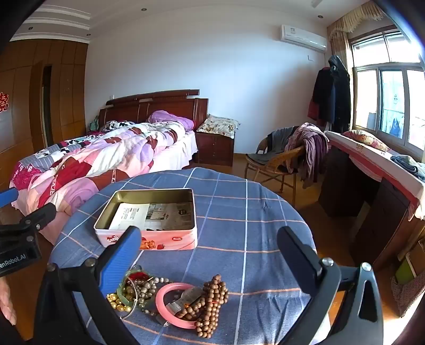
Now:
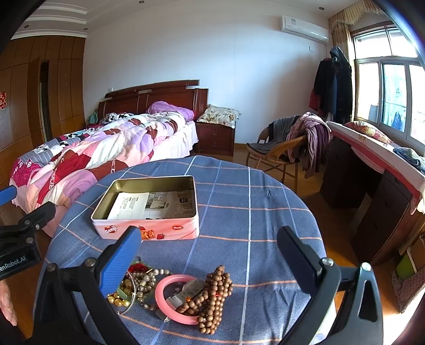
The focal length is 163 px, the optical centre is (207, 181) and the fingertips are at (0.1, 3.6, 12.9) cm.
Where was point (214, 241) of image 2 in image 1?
[211, 251]
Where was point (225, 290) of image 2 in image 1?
[221, 298]
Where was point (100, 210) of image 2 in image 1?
[102, 220]
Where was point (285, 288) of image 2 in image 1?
[279, 296]
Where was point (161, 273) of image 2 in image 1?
[161, 281]
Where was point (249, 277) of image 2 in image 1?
[244, 286]
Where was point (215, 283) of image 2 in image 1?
[212, 291]
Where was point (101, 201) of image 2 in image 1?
[103, 211]
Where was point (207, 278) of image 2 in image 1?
[205, 286]
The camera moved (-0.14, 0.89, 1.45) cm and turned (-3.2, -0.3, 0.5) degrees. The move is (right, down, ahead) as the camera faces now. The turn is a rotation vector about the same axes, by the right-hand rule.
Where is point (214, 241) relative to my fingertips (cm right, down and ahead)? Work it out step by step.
Same point in image 1: (211, 251)
Lens distortion: small
With the camera's turn undone = (211, 251) rotated by (3.2, 0.3, -0.5) degrees = (212, 240)
Parallax in x = 212 − 214 = -2 px, too small to triangulate
Depth by eye ≈ 26.2 cm
Right of the camera ≈ 1.1 cm
Down from the camera ≈ 10.1 cm
From the fingertips = (right, down, depth) − fingertips = (1.1, 10.1, 26.2) − (0.1, 3.6, 12.9) = (1.0, 6.5, 13.3) cm
Between the fingers? no
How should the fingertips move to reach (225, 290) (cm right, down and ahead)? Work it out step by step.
Same point in image 1: (221, 298)
Lens distortion: too large to triangulate
Depth by eye ≈ 16.1 cm
Right of the camera ≈ 2.1 cm
Down from the camera ≈ 13.1 cm
From the fingertips = (right, down, depth) − fingertips = (2.1, 13.1, 16.1) − (0.1, 3.6, 12.9) = (2.0, 9.5, 3.2) cm
Between the fingers? no
